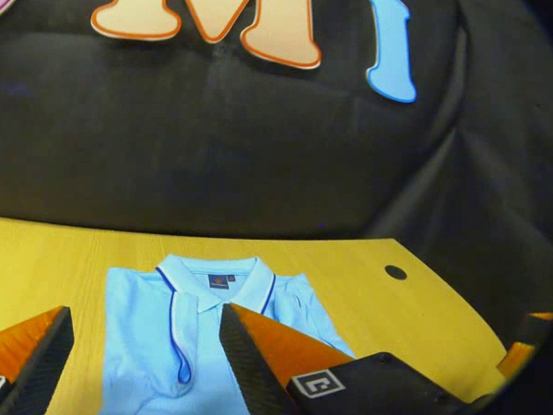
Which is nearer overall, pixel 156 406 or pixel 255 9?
pixel 156 406

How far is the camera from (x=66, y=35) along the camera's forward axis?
221 mm

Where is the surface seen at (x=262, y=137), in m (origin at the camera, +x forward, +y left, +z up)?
(0.419, 0.017, 0.113)

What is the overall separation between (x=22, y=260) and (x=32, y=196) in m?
0.114

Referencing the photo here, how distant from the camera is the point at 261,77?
370mm

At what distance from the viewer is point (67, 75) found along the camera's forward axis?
0.247 meters

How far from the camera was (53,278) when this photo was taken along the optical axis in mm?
253

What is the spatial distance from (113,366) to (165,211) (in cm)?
27.5

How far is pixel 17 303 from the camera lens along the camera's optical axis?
0.644ft

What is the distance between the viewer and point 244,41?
335mm

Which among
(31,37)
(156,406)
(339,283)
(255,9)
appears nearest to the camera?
(156,406)

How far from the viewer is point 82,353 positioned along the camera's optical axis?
191mm

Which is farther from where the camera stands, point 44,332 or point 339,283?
point 339,283

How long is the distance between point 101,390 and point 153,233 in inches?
11.72

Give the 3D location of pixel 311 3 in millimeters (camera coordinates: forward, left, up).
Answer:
(361, -99, 345)

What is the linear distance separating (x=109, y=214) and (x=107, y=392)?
0.963 feet

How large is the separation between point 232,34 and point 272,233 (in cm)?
37.4

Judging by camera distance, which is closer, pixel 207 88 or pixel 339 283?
pixel 207 88

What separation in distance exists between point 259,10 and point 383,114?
0.298 meters

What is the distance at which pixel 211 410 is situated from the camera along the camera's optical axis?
0.189 m

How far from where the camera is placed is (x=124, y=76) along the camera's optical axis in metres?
0.284

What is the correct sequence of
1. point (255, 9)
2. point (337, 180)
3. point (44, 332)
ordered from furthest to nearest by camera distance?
point (337, 180) > point (255, 9) > point (44, 332)

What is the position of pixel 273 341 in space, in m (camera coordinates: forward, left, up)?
(0.116, -0.004, -0.064)
